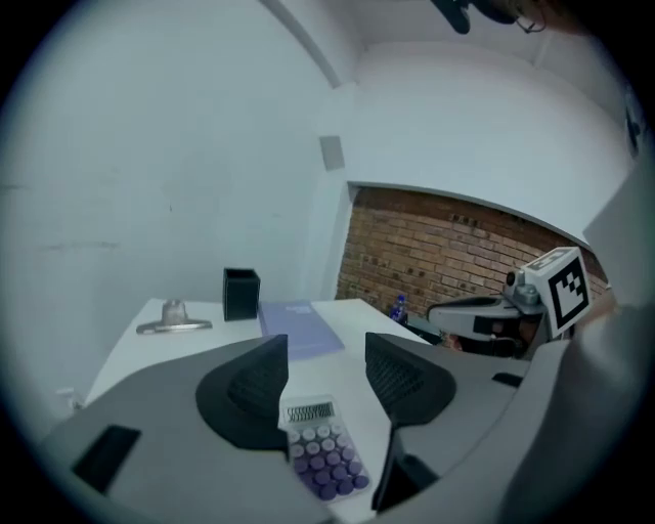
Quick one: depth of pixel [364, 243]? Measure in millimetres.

Pixel [364, 243] sits about 1244 mm away.

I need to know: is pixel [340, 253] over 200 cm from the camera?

no

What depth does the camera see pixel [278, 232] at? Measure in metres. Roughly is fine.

Depth: 0.88 m.

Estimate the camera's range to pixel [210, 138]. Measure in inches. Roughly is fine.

Approximately 16 in.

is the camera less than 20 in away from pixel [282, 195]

no

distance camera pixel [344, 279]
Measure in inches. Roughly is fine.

It's about 53 in away.

